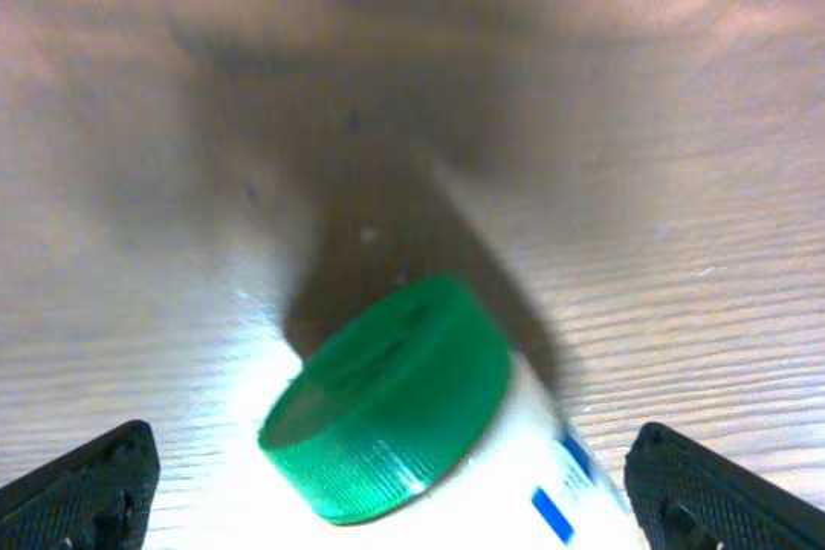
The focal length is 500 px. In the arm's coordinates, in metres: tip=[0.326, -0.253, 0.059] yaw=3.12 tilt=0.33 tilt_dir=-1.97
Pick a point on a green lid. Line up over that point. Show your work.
Green lid: pixel (382, 413)
Going straight down, the gripper lands at: (379, 435)
Offset right in the picture ≈ 0.001 m
Offset up in the picture ≈ 0.005 m
Picture right, in the arm's axes = (cos(yaw), sin(yaw)) = (cos(3.12), sin(3.12)) = (-1.000, 0.022)
Picture up, in the arm's axes = (-sin(yaw), cos(yaw)) = (-0.022, -1.000)
Move = offset right × picture right + offset up × picture up = 0.001 × (-1.000, 0.022) + 0.005 × (-0.022, -1.000) = (-0.001, -0.005) m
Target = tip + move = (0.326, -0.253) + (-0.001, -0.005) = (0.325, -0.258) m
Distance to move = √((-0.001)² + (-0.005)²) = 0.005 m
Already lined up (within 0.02 m)? 0.005 < 0.02, so yes
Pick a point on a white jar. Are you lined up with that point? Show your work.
White jar: pixel (420, 442)
Going straight down, the gripper lands at: (379, 435)
Offset right in the picture ≈ 0.008 m
Offset up in the picture ≈ -0.001 m
Picture right, in the arm's axes = (cos(yaw), sin(yaw)) = (cos(3.12), sin(3.12)) = (-1.000, 0.022)
Picture up, in the arm's axes = (-sin(yaw), cos(yaw)) = (-0.022, -1.000)
Move = offset right × picture right + offset up × picture up = 0.008 × (-1.000, 0.022) + (-0.001) × (-0.022, -1.000) = (-0.008, 0.001) m
Target = tip + move = (0.326, -0.253) + (-0.008, 0.001) = (0.318, -0.252) m
Distance to move = √((-0.008)² + 0.001²) = 0.008 m
Lined up (within 0.02 m)? 0.008 < 0.02, so yes
